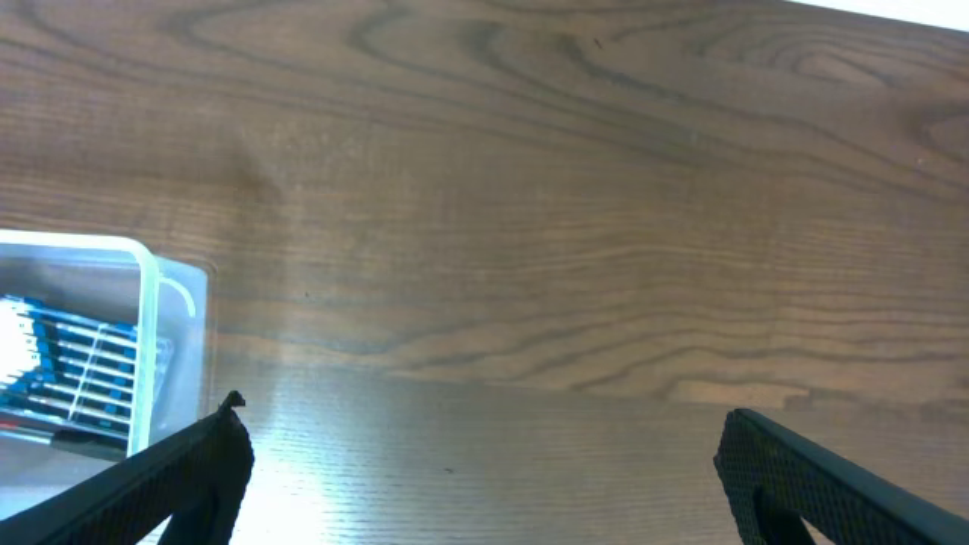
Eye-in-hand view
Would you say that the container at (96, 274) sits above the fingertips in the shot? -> Yes
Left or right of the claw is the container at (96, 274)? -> Left
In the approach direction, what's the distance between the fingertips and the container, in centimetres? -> Roughly 24.4 cm
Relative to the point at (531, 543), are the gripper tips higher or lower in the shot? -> Higher
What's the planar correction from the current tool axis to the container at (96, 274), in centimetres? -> Left by 27.9 cm, down by 7.8 cm
